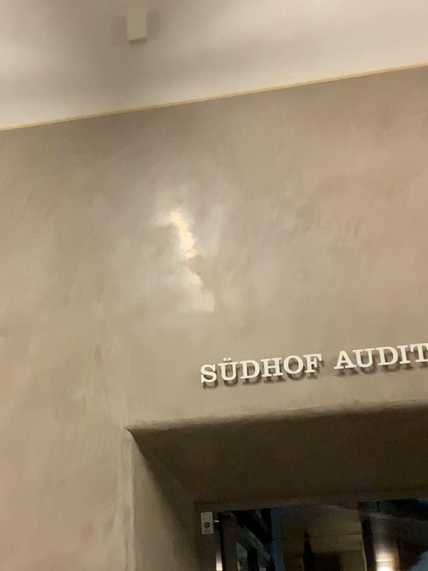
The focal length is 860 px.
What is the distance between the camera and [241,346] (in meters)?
3.33

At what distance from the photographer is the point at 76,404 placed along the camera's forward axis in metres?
3.32

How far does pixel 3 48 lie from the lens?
4.15 meters

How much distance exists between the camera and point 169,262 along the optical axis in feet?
11.6

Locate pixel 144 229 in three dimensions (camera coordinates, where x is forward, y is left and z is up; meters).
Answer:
(3.61, 0.29, 0.23)

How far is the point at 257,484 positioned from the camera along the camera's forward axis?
3.56 metres

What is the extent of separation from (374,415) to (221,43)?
1848mm

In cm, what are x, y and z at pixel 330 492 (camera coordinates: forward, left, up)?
(361, -49, -87)

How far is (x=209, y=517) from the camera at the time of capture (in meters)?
3.64

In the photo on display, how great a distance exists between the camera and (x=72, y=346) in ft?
11.2

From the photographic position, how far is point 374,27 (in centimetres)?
389

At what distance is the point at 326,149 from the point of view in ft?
12.0

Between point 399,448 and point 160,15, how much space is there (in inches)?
88.8

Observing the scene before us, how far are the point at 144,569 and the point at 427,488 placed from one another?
1252 millimetres

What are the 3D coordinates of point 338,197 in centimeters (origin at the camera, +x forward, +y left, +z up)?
(356, -51, 36)

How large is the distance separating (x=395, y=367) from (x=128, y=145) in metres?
1.52
